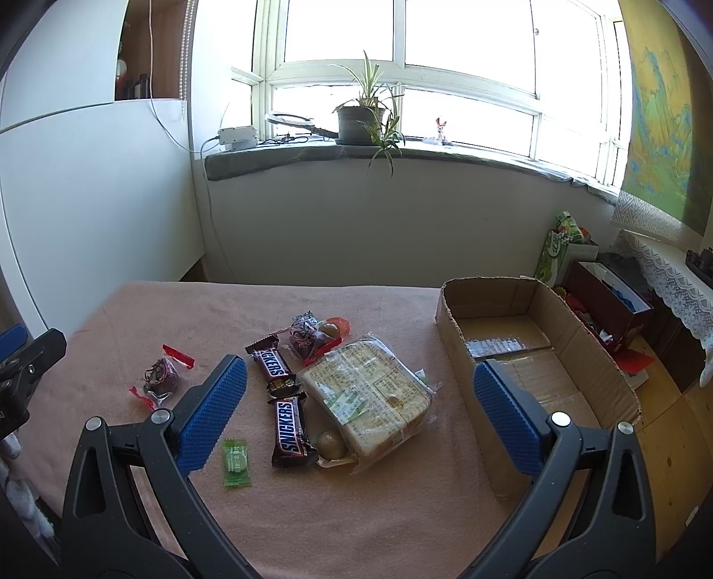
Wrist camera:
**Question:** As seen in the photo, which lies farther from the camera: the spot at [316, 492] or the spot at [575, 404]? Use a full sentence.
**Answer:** From the camera's viewpoint, the farther of the spot at [316, 492] and the spot at [575, 404] is the spot at [575, 404].

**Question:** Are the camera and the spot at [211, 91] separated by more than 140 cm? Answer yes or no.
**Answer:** no

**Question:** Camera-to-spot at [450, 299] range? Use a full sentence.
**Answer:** Along the camera's viewing axis, the spot at [450, 299] is 34.5 cm out.

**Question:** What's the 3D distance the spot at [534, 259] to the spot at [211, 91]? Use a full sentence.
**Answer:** The spot at [534, 259] and the spot at [211, 91] are 127.1 cm apart.

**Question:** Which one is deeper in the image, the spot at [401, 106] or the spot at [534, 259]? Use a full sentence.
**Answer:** Comparing the spot at [401, 106] and the spot at [534, 259], the more distant object is the spot at [401, 106].

